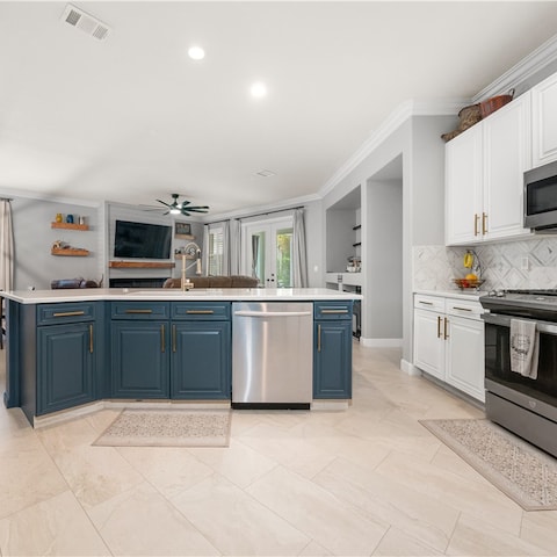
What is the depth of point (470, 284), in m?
2.992
